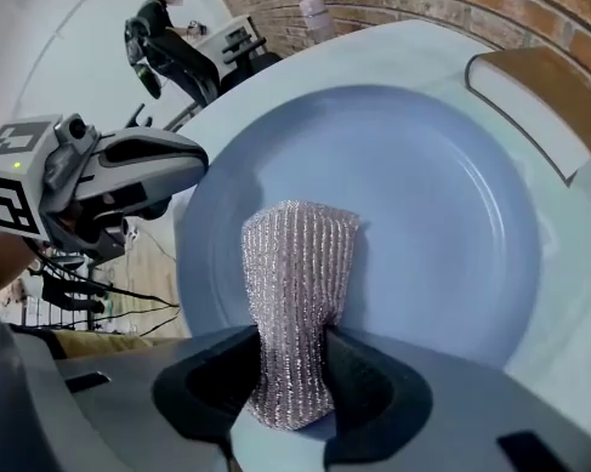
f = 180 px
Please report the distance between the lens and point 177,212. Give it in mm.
209 mm
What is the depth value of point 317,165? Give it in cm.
15.2 cm
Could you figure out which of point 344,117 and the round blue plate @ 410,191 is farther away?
point 344,117
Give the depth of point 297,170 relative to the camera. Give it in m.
0.157 m
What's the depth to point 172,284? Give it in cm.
116.6 cm
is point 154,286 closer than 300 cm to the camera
yes
